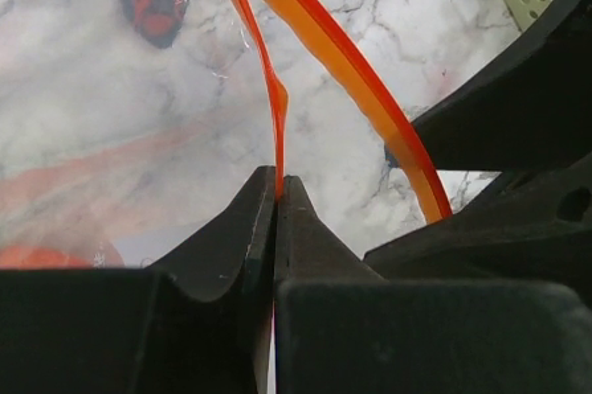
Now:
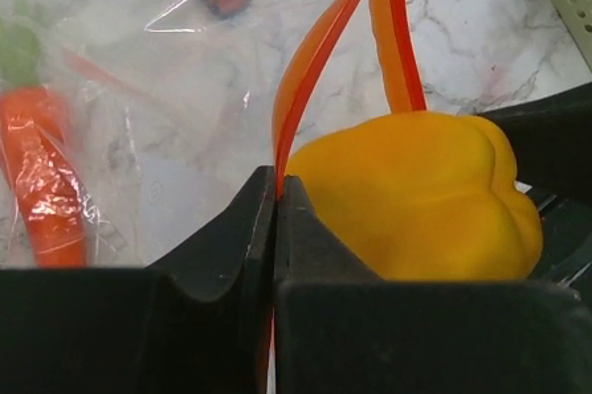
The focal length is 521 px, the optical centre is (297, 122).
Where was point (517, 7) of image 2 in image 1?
[468, 6]
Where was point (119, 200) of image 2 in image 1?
[45, 248]
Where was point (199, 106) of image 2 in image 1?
[129, 138]
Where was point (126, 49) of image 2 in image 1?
[41, 81]
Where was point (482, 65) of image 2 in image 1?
[433, 71]
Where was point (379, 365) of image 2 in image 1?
on the gripper
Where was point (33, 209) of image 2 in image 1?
out of view
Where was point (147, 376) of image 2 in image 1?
on the gripper
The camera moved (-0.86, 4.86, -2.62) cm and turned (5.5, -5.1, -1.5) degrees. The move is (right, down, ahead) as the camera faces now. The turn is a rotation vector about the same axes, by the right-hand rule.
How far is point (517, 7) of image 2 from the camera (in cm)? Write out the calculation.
Match in image 1: (468, 6)
Lens distortion: small
Without the rotation = (468, 6) rotated by (-5.5, 5.1, 1.5) degrees = (520, 60)
Parallax in y = 60 - 7 = 53 px
Pixels from centre = 60 - 122 = -62 px
Depth = (focal length * move down - pixels from centre * move ahead) / parallax = (521 * 4.86 - (-62) * (-2.62)) / 53 = (2532.06 - 162.44) / 53 = 2369.62 / 53 = 44.7 cm
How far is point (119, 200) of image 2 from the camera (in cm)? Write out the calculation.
Match in image 1: (45, 248)
Lens distortion: small
Without the rotation = (45, 248) rotated by (-5.5, 5.1, 1.5) degrees = (90, 290)
Parallax in y = 290 - 200 = 90 px
Pixels from centre = 290 - 122 = 168 px
Depth = (focal length * move down - pixels from centre * move ahead) / parallax = (521 * 4.86 - 168 * (-2.62)) / 90 = (2532.06 - (-440.16)) / 90 = 2972.22 / 90 = 33.0 cm
